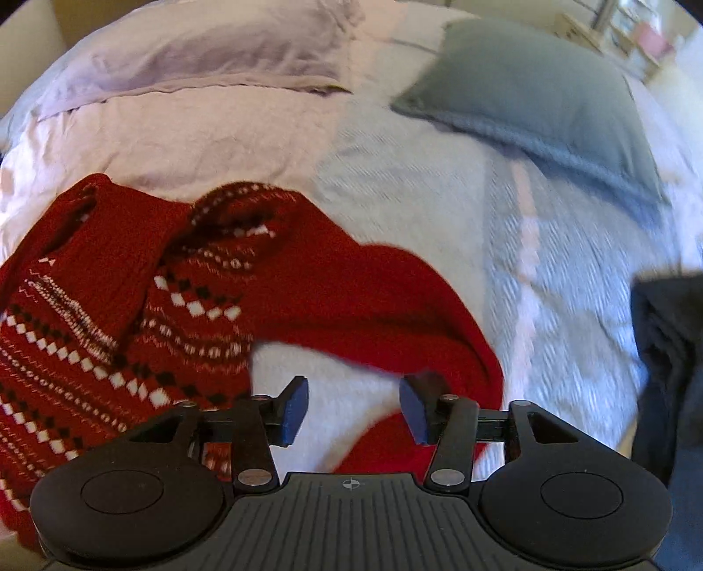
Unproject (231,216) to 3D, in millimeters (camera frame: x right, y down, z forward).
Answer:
(-123, -90, 325)

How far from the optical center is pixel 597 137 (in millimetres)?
319

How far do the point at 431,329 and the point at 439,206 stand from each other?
0.154 meters

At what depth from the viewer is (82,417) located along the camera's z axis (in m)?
0.223

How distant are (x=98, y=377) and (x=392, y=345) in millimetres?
285

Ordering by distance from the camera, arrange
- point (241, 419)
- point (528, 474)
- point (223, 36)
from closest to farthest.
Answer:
point (528, 474)
point (241, 419)
point (223, 36)

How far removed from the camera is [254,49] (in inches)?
16.76

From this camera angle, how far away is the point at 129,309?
0.271 m

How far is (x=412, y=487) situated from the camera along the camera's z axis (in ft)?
0.174

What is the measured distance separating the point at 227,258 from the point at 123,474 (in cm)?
28.2

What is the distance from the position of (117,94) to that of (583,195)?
2.865 feet

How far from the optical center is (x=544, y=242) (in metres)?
0.338

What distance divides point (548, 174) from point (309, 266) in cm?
37.3

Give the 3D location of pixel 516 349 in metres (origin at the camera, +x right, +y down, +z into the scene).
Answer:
(0.167, 0.048, 0.287)

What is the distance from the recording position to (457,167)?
15.06 inches

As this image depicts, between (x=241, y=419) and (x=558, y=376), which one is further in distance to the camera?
(x=558, y=376)

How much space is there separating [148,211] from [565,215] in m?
0.530

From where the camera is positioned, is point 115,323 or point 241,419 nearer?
point 241,419

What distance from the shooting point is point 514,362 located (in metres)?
0.282

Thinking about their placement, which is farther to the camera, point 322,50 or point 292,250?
point 322,50

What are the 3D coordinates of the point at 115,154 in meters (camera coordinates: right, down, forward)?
(-0.365, -0.232, 0.381)

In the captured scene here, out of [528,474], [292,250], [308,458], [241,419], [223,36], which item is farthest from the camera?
[223,36]

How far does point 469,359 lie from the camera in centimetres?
27.7
